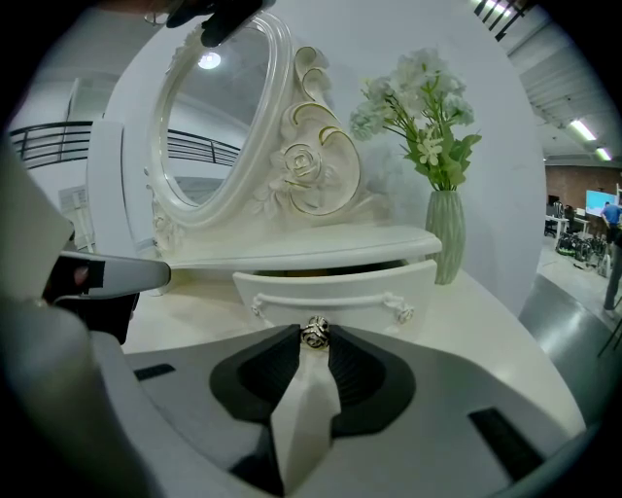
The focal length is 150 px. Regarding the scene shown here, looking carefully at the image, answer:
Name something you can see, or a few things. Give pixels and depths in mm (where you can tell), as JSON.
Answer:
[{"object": "mirror shelf", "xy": [292, 254]}, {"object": "metal knob", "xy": [314, 332], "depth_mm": 98}]

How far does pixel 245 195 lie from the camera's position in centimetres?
24.5

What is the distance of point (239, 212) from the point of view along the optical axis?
0.866ft

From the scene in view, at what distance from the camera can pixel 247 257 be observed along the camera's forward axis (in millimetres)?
125

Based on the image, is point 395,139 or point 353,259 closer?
point 353,259

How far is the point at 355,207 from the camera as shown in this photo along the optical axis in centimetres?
20.7

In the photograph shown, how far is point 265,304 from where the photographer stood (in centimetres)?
11.8

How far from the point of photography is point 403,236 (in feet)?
0.351

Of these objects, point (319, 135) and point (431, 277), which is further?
point (319, 135)

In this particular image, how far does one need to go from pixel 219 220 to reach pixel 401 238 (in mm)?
321

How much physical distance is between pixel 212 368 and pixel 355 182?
9.09 inches

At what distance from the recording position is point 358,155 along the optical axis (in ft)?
0.584

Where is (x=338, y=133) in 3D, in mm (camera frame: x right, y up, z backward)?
(34, 165, -174)

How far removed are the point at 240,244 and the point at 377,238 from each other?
0.866ft

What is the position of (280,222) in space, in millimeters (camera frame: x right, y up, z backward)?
(-59, 50, -249)

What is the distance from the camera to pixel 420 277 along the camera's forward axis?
0.312 ft

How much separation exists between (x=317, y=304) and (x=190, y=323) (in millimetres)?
233
